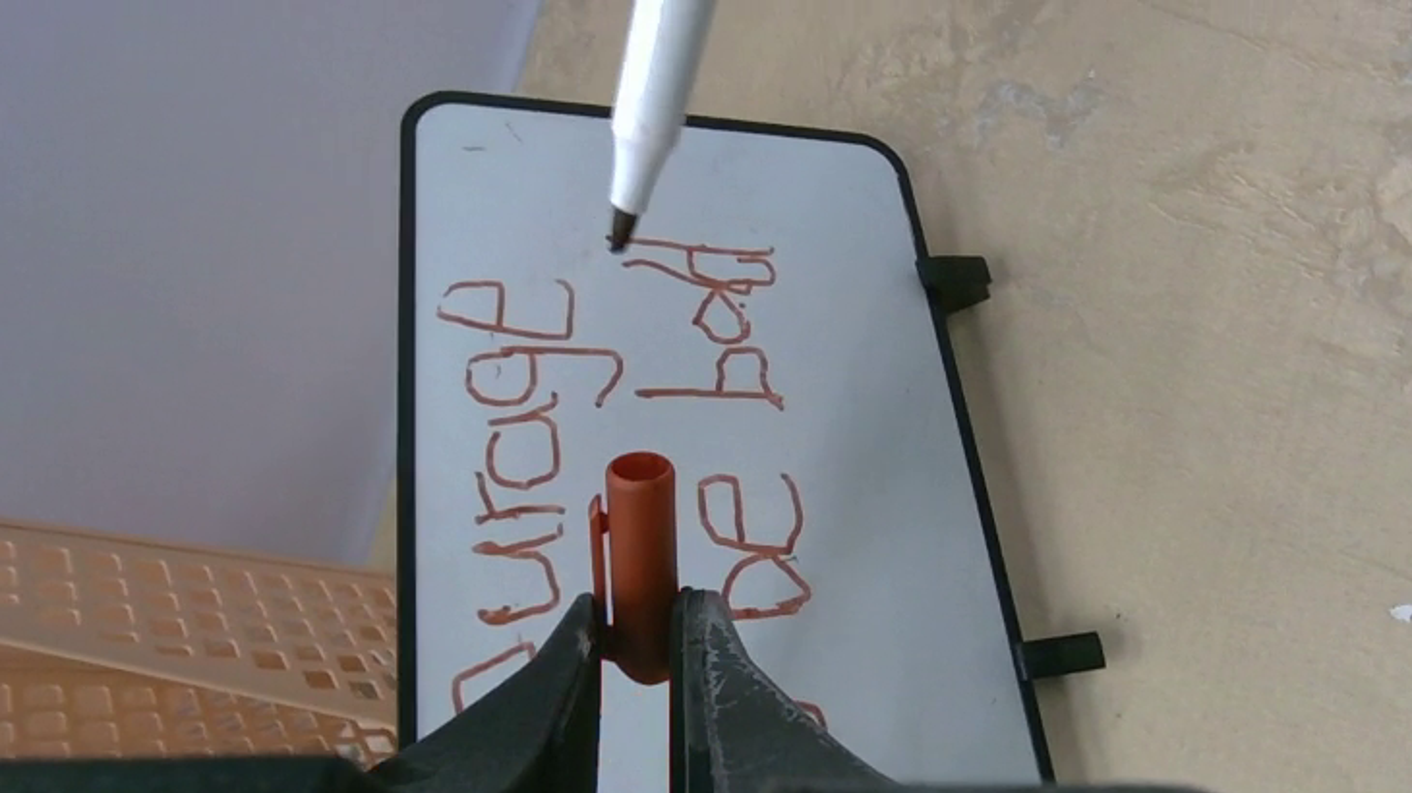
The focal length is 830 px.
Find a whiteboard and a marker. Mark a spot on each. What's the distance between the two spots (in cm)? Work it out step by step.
Whiteboard: pixel (571, 339), depth: about 29.1 cm
Marker: pixel (650, 126), depth: about 9.1 cm
Gap across the image: about 4.1 cm
Depth gap = 29.1 - 9.1 = 20.0 cm
Distance = sqrt(gap across the image^2 + depth gap^2) = sqrt(4.1^2 + 20.0^2) = 20.4 cm
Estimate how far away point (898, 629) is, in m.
0.283
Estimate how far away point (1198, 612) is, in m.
0.282
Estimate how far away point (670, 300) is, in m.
0.308
